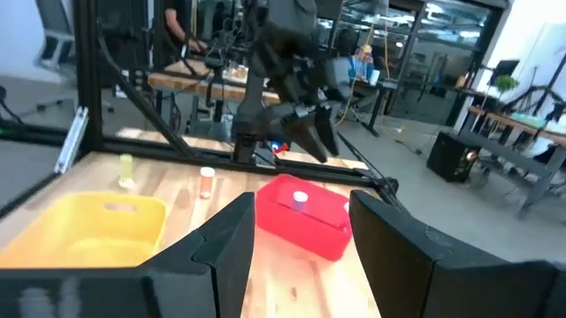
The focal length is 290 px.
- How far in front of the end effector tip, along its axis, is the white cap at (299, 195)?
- 0.397 m.
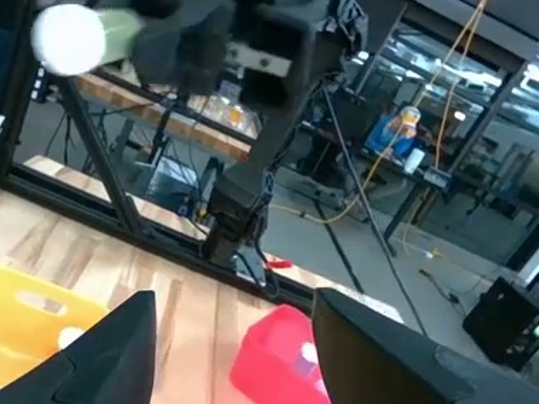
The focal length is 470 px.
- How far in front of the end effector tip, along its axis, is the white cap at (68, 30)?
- 0.103 m.
